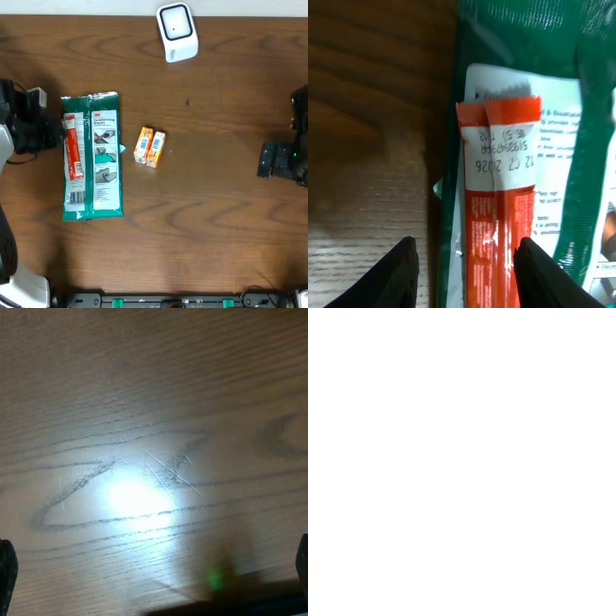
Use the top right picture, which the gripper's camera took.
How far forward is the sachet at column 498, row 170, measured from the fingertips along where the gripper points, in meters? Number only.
0.019
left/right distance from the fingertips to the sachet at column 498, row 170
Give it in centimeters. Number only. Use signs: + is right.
+1.4
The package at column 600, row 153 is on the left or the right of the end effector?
right
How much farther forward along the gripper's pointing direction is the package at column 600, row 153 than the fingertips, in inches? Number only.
1.4
